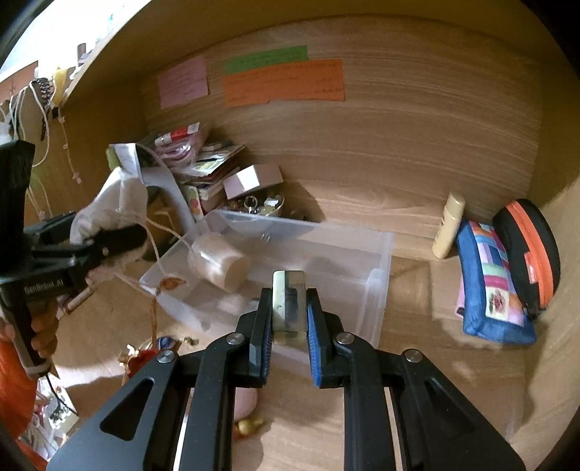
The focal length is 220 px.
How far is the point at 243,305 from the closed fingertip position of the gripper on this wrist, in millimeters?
162

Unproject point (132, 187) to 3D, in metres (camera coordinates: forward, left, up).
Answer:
(0.149, 0.126, 0.044)

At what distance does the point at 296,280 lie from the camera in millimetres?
113

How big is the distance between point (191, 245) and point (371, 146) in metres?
0.290

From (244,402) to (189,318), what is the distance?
11.4cm

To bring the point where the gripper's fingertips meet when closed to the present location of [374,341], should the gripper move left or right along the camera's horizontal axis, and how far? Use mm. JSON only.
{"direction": "right", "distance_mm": 61}

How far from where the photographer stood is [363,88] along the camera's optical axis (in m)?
0.238

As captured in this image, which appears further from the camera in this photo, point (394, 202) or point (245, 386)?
point (394, 202)

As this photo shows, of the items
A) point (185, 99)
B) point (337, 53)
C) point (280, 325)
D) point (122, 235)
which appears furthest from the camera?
point (185, 99)

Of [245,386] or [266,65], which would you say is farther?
[266,65]

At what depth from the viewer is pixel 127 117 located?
36.6cm

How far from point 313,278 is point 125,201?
0.240 m

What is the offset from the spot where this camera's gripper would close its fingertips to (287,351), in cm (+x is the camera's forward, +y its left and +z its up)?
(2.0, 0.1, -4.4)

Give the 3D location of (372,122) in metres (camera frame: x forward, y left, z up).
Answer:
(0.264, -0.118, 0.164)

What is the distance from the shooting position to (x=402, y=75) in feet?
0.661

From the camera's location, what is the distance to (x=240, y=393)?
0.511ft

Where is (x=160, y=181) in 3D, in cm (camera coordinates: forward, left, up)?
(33.2, 21.8, 10.3)

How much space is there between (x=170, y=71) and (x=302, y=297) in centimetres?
49.3

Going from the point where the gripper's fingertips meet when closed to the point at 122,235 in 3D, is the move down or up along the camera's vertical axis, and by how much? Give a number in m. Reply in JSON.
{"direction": "up", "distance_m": 0.041}

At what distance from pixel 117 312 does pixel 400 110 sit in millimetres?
516

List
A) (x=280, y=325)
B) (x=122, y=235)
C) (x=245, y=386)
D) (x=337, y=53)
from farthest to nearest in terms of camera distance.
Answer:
(x=337, y=53), (x=122, y=235), (x=280, y=325), (x=245, y=386)

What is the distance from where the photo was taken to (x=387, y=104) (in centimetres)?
23.8

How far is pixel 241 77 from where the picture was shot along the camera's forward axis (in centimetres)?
28.8

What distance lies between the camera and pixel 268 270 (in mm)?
318

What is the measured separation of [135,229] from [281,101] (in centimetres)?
27.7

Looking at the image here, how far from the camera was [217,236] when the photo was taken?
289mm

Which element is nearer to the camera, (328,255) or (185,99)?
(328,255)
